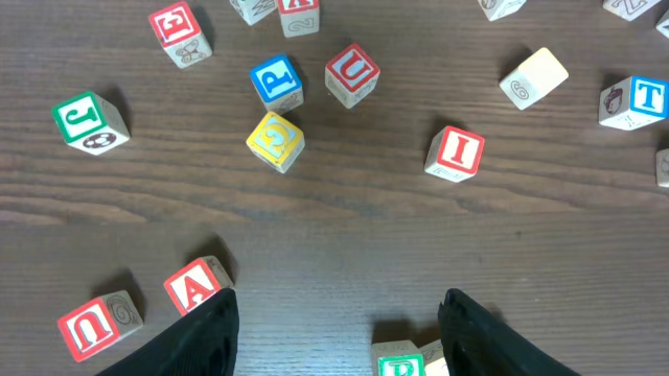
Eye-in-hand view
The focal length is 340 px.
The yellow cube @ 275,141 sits 16.4 centimetres from the gripper's fingertips.
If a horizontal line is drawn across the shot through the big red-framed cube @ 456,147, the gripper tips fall below it.
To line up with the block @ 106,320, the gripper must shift left.
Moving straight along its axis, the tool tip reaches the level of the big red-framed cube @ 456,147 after 16.2 centimetres.
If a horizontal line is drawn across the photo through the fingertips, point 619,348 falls below it.
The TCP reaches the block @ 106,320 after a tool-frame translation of 14.8 centimetres to the left, 9.9 centimetres down and 8.5 centimetres forward.
